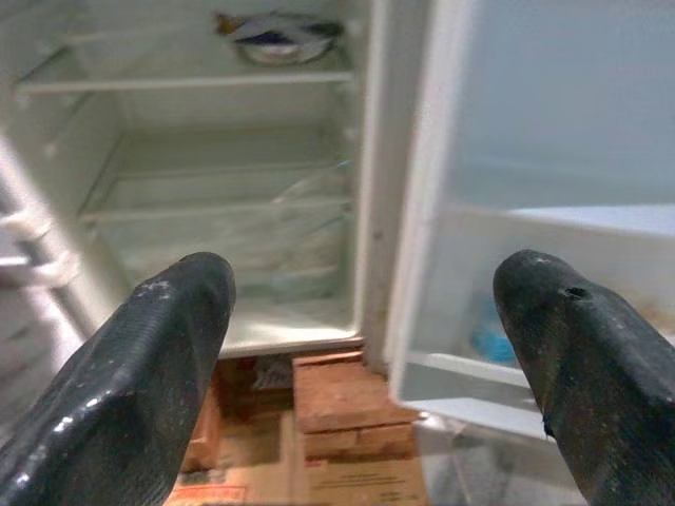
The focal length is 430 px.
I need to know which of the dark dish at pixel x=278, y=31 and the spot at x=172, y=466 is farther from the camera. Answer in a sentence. Of the dark dish at pixel x=278, y=31 and the spot at x=172, y=466, the one with the larger depth is the dark dish at pixel x=278, y=31.
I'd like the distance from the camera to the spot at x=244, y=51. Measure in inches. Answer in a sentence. The range from the camera to the spot at x=244, y=51 is 19.8 inches.
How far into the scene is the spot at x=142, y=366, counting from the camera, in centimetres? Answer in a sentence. Seen from the camera, the spot at x=142, y=366 lies at a depth of 6.0 centimetres.
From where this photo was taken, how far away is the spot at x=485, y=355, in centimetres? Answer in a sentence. The spot at x=485, y=355 has a depth from the camera of 52.5 centimetres.
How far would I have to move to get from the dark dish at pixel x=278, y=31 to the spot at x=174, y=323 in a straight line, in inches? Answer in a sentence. Measured in 3D, the distance from the dark dish at pixel x=278, y=31 to the spot at x=174, y=323 is 20.9 inches.
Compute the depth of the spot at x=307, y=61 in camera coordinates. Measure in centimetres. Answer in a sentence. The estimated depth of the spot at x=307, y=61 from the camera is 50.9 centimetres.
